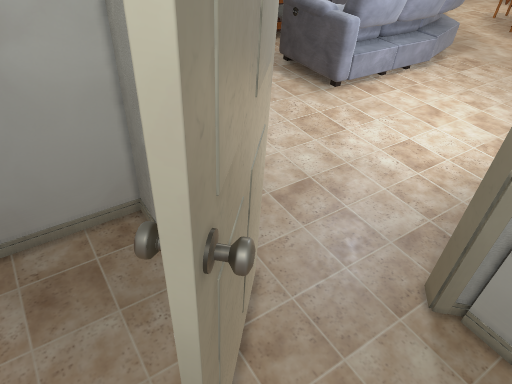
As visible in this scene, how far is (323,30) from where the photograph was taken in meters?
3.134

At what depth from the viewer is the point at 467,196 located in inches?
85.40

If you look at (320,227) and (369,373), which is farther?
(320,227)

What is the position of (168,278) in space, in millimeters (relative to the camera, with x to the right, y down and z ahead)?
(-110, 108, 467)

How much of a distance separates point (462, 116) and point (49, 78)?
2913mm

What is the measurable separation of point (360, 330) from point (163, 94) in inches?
54.90

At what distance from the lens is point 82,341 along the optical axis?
136.0 cm

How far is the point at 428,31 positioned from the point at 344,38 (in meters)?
1.402

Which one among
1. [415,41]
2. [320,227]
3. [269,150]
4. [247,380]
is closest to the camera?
[247,380]

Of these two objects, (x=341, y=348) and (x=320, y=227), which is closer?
(x=341, y=348)

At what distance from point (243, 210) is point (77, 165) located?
42.69 inches

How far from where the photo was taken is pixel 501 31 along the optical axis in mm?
5109

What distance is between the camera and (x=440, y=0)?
3.395 meters

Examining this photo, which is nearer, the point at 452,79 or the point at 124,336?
the point at 124,336

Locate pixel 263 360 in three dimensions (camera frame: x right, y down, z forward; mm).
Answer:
(27, 608, 1343)

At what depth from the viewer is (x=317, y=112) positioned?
2.895 metres

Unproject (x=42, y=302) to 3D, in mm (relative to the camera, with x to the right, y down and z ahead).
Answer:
(-845, 437, 1474)

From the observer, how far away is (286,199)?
205.4 centimetres

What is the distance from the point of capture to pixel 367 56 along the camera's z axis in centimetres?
325.6

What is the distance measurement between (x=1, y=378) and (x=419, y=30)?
14.090ft

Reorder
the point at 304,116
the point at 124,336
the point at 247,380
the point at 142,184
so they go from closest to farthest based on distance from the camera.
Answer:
1. the point at 247,380
2. the point at 124,336
3. the point at 142,184
4. the point at 304,116

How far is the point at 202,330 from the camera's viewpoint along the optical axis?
56.2 cm

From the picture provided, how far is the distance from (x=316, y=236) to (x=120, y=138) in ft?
3.369
